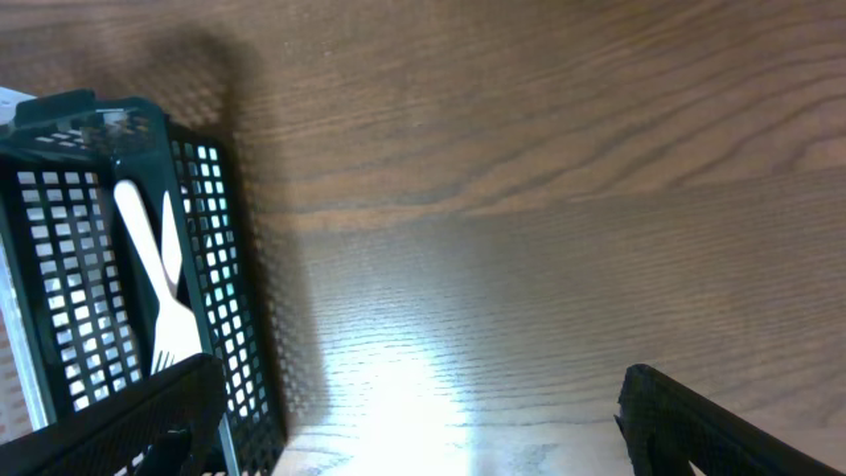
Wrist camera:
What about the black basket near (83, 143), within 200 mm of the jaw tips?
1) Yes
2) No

2

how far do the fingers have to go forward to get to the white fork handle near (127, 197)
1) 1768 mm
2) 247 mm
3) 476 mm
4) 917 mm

2

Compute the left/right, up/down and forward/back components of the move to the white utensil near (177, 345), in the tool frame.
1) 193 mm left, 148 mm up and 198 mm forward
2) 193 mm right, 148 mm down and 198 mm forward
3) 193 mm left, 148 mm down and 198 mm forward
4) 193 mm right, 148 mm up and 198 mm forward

3

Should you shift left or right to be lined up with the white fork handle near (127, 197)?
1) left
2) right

1

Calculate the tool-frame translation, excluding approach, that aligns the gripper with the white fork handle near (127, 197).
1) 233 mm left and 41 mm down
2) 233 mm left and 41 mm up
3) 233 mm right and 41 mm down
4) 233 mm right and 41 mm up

1

